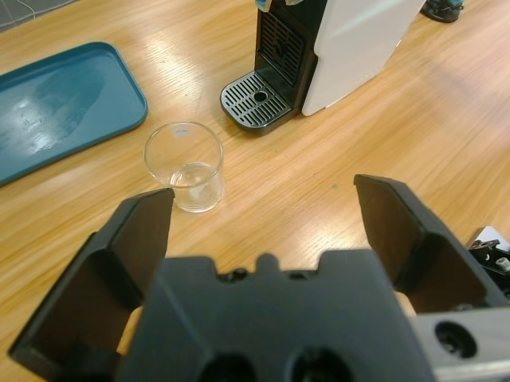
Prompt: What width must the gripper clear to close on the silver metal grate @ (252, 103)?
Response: 80 mm

